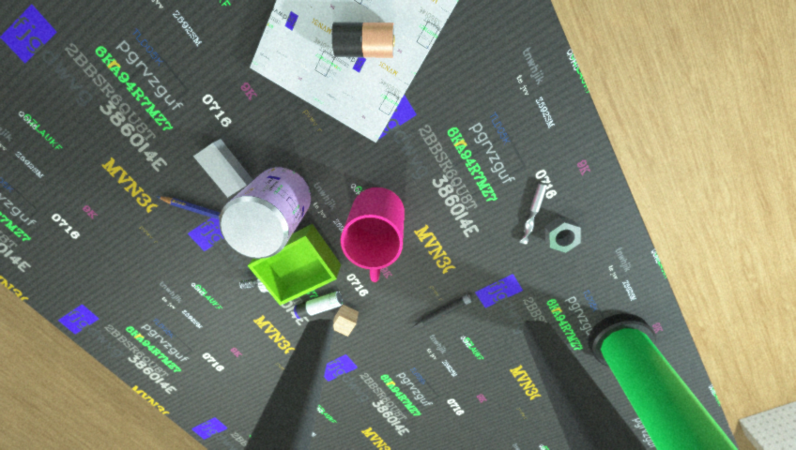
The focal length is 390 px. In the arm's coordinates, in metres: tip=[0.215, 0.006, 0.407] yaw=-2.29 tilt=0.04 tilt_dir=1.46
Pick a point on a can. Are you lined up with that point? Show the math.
Can: at (266, 213)
Where the gripper would land: (417, 113)
Gap right in the picture ≈ -0.154 m
Gap up in the picture ≈ -0.085 m
Picture right, in the arm's axes = (cos(yaw), sin(yaw)) = (cos(-2.29), sin(-2.29)) = (-0.659, -0.752)
Picture up, in the arm's axes = (-sin(yaw), cos(yaw)) = (0.752, -0.659)
Move = gap right · picture right + gap up · picture up = -0.154 · (-0.659, -0.752) + (-0.085) · (0.752, -0.659) = (0.038, 0.172) m
Target = tip + move = (0.215, 0.006) + (0.038, 0.172) = (0.253, 0.178) m
Distance to move = √(0.038² + 0.172²) = 0.176 m
Lined up (within 0.02 m)? 0.176 ≥ 0.02, so no
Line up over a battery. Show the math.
Battery: at (363, 39)
Where the gripper would land: (417, 113)
Gap right in the picture ≈ -0.055 m
Gap up in the picture ≈ 0.078 m
Picture right, in the arm's axes = (cos(yaw), sin(yaw)) = (cos(-2.29), sin(-2.29)) = (-0.659, -0.752)
Picture up, in the arm's axes = (-sin(yaw), cos(yaw)) = (0.752, -0.659)
Move = gap right · picture right + gap up · picture up = -0.055 · (-0.659, -0.752) + 0.078 · (0.752, -0.659) = (0.095, -0.010) m
Target = tip + move = (0.215, 0.006) + (0.095, -0.010) = (0.310, -0.004) m
Distance to move = √(0.095² + (-0.010)²) = 0.096 m
Lined up already (within 0.02 m)? 0.096 ≥ 0.02, so no
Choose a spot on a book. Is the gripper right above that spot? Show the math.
Book: at (348, 80)
Where the gripper would land: (417, 113)
Gap right in the picture ≈ -0.077 m
Gap up in the picture ≈ 0.038 m
Picture right, in the arm's axes = (cos(yaw), sin(yaw)) = (cos(-2.29), sin(-2.29)) = (-0.659, -0.752)
Picture up, in the arm's axes = (-sin(yaw), cos(yaw)) = (0.752, -0.659)
Move = gap right · picture right + gap up · picture up = -0.077 · (-0.659, -0.752) + 0.038 · (0.752, -0.659) = (0.079, 0.033) m
Target = tip + move = (0.215, 0.006) + (0.079, 0.033) = (0.294, 0.039) m
Distance to move = √(0.079² + 0.033²) = 0.086 m
Lined up (within 0.02 m)? 0.086 ≥ 0.02, so no
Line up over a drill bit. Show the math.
Drill bit: at (534, 209)
Where the gripper would land: (417, 113)
Gap right in the picture ≈ 0.153 m
Gap up in the picture ≈ -0.116 m
Picture right, in the arm's axes = (cos(yaw), sin(yaw)) = (cos(-2.29), sin(-2.29)) = (-0.659, -0.752)
Picture up, in the arm's axes = (-sin(yaw), cos(yaw)) = (0.752, -0.659)
Move = gap right · picture right + gap up · picture up = 0.153 · (-0.659, -0.752) + (-0.116) · (0.752, -0.659) = (-0.188, -0.039) m
Target = tip + move = (0.215, 0.006) + (-0.188, -0.039) = (0.027, -0.033) m
Distance to move = √((-0.188)² + (-0.039)²) = 0.192 m
Lined up already (within 0.02 m)? 0.192 ≥ 0.02, so no
